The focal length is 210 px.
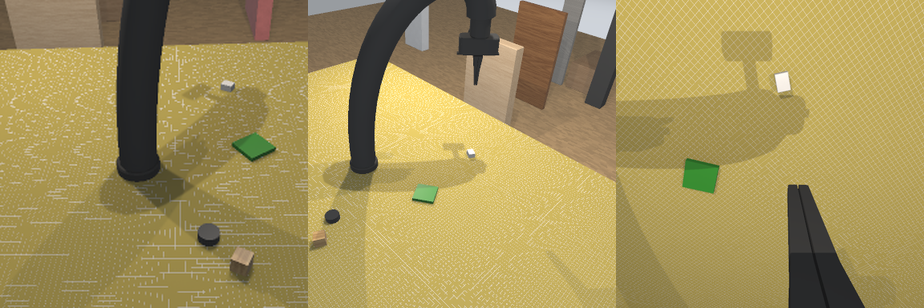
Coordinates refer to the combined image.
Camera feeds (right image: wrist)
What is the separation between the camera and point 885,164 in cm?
44.0

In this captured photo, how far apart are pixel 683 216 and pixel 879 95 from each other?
1.565 feet

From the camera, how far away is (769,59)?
350 millimetres

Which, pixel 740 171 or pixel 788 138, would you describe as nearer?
pixel 788 138

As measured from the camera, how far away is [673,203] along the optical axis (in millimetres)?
476

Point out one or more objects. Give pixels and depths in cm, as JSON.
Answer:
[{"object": "tile", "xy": [700, 175], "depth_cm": 43.4}, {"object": "block", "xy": [782, 81], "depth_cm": 34.8}]

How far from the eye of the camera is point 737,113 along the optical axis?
15.29 inches

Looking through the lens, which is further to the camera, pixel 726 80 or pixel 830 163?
pixel 830 163

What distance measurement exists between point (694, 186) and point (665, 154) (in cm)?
8.6

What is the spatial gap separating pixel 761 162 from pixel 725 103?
13.5 centimetres

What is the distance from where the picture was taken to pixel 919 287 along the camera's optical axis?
0.623 m

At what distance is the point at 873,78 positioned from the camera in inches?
14.36

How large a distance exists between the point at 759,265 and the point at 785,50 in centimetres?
51.8

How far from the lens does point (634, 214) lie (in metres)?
0.488

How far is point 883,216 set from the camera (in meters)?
0.502

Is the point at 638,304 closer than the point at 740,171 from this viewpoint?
No

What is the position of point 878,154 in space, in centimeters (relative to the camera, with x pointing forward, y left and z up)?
(42.9, -21.7, -0.1)

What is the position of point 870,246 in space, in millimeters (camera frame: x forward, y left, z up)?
(547, -255, -237)
